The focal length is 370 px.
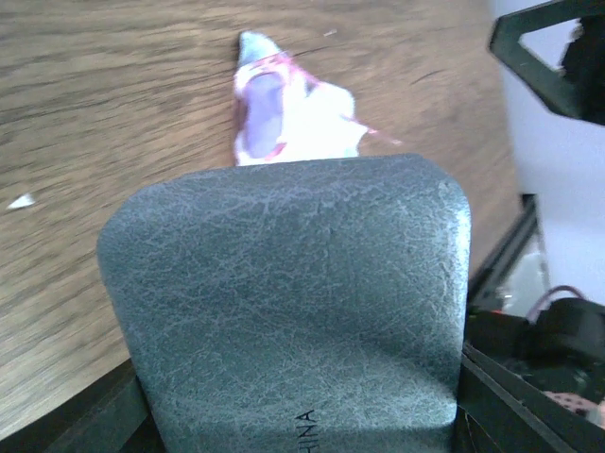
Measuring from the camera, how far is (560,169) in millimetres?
576

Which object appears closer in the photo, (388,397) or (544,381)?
(388,397)

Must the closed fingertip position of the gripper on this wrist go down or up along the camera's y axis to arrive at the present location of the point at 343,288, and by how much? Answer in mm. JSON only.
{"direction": "up", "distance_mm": 25}

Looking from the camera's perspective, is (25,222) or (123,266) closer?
(123,266)

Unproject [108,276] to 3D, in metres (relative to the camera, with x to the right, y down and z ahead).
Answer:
(-0.033, 0.008, 0.062)

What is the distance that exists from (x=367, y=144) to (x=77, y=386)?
26.4cm

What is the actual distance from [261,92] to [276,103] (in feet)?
0.043

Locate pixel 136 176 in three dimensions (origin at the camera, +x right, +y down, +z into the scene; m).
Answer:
(-0.089, -0.028, 0.194)

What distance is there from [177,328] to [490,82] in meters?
0.549

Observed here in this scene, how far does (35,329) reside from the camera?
0.543ft

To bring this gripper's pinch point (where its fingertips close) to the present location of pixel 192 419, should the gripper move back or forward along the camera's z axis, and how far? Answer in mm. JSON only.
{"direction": "back", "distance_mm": 23}

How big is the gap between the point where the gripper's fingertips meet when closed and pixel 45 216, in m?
0.146

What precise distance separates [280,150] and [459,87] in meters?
0.290

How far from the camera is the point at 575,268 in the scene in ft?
2.072

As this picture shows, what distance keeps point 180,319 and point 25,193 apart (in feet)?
0.477

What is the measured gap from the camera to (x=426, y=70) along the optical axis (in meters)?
0.385

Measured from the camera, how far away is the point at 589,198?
0.569m

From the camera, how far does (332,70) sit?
11.47 inches

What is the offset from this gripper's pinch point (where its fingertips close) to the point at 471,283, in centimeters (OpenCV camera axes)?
(20.8, 3.4, 37.2)

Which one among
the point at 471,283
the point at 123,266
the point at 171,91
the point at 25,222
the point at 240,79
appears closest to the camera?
the point at 123,266

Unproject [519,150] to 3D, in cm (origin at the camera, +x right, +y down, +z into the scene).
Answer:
(34.7, -12.9, 59.8)

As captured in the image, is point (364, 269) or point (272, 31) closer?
point (364, 269)

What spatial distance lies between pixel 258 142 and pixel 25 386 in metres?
0.179

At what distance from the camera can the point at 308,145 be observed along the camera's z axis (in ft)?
0.906

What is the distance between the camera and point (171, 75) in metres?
0.206

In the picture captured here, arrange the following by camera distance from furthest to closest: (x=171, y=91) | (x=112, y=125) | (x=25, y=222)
(x=171, y=91), (x=112, y=125), (x=25, y=222)

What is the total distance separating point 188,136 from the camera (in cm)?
21.3
